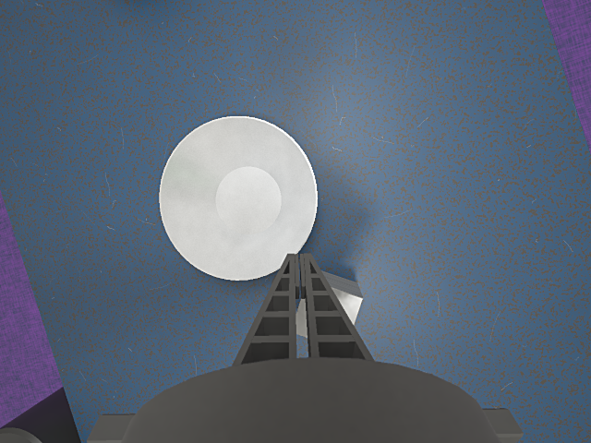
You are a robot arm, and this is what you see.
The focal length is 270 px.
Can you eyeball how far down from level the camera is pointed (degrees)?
82 degrees
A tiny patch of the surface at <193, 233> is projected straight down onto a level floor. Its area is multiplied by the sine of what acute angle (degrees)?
45 degrees
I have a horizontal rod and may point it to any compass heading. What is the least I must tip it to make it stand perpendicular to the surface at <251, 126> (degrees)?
42 degrees
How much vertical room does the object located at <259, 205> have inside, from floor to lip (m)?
0.032 m
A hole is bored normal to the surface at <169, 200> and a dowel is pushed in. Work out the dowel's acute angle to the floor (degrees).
41 degrees
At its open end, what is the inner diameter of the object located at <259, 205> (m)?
0.123 m
